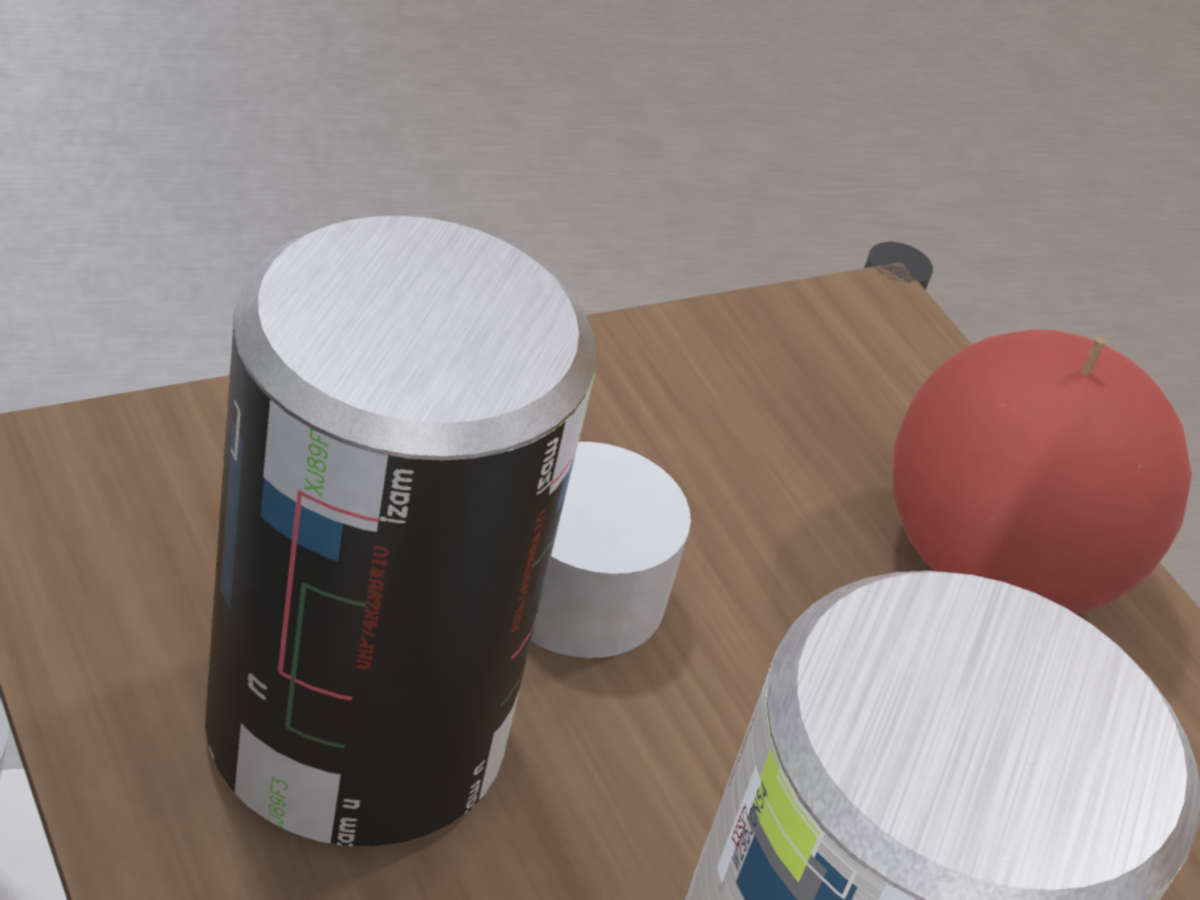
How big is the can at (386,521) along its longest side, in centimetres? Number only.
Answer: 13.2
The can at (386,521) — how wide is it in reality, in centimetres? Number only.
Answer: 6.4
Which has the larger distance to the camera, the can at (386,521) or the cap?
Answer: cap
